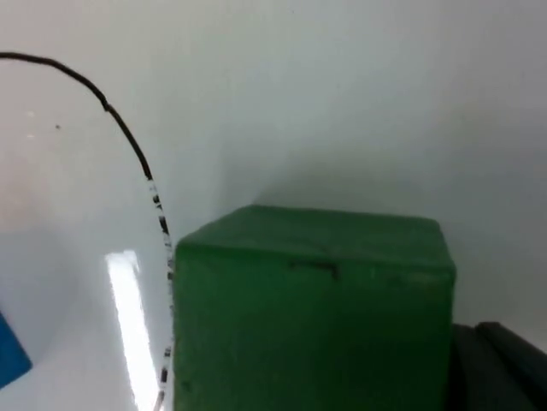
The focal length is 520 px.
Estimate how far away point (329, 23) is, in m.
0.130
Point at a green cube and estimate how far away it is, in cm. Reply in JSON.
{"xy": [312, 312], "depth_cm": 9.1}
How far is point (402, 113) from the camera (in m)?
0.129
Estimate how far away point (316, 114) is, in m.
0.135
